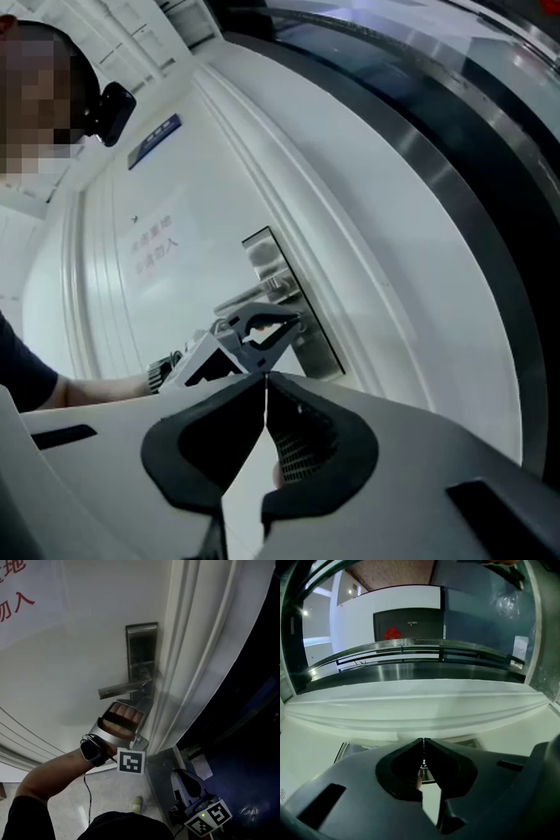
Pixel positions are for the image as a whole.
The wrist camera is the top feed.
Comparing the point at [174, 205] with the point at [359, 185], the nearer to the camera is the point at [359, 185].
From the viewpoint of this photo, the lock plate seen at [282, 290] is 37.1 cm away.
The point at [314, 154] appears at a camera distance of 37.3 cm.
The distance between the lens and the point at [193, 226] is 45.1 cm.
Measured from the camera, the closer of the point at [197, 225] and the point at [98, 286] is the point at [197, 225].
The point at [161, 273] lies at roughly 45.7 cm from the camera.
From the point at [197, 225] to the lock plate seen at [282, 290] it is 27.8 cm.
